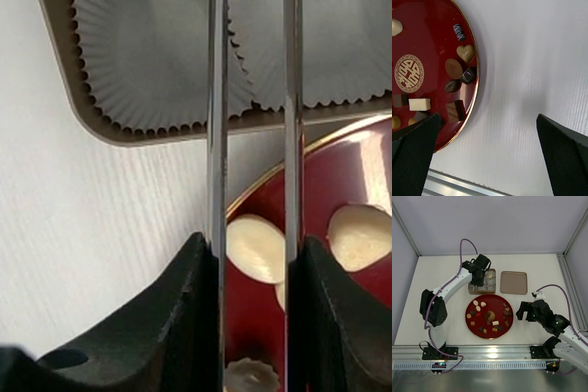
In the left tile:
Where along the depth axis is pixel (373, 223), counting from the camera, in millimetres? ~264 mm
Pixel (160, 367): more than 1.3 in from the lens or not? yes
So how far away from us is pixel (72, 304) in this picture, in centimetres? ~33.2 cm
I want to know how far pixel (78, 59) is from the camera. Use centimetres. ~23.5 cm
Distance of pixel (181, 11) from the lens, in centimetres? ~25.1 cm
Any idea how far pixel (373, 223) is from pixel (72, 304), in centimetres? ~17.2 cm
